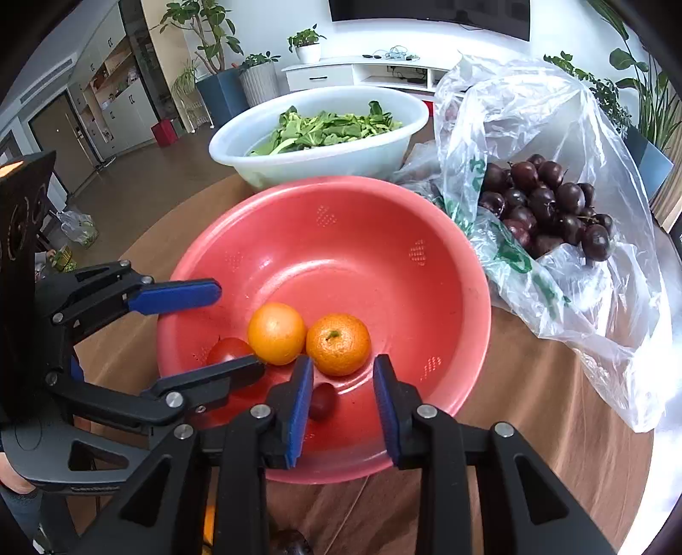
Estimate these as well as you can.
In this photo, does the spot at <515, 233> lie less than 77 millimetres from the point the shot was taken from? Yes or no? No.
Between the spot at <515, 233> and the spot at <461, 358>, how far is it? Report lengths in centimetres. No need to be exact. 12 centimetres.
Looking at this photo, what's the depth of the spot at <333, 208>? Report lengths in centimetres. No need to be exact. 19 centimetres.
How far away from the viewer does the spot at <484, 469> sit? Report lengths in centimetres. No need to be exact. 6 centimetres.
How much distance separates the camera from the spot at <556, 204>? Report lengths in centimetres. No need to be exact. 16 centimetres.
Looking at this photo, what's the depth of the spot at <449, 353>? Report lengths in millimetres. 116 millimetres.
